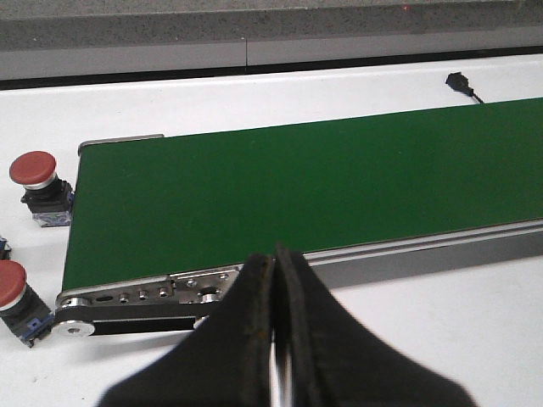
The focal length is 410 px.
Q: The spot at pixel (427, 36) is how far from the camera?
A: Estimated at 586 millimetres.
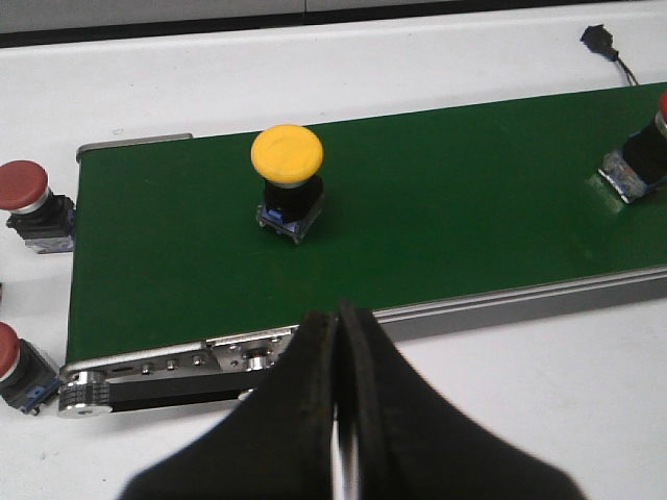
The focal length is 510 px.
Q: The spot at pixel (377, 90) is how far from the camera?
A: Estimated at 481 millimetres.
